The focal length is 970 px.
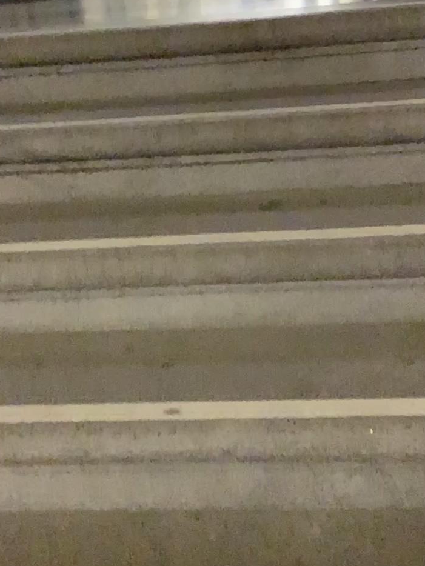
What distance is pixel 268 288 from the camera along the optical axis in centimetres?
159

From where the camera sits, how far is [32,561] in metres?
1.29

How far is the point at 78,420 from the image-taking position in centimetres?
134

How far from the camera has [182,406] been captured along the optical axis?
53.0 inches

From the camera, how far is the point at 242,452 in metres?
1.32

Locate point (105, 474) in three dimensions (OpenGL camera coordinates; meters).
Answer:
(-0.15, -0.28, -1.39)

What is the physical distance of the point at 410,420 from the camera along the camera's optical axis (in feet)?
4.20

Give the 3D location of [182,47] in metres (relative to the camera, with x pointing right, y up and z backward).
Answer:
(-0.07, 0.52, -2.13)

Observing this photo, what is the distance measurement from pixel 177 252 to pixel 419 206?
0.46 metres

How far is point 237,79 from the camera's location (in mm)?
2044

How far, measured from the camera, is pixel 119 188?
184 cm

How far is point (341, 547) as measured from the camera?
1262mm

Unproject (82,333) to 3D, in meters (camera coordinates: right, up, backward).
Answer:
(-0.22, -0.08, -1.62)
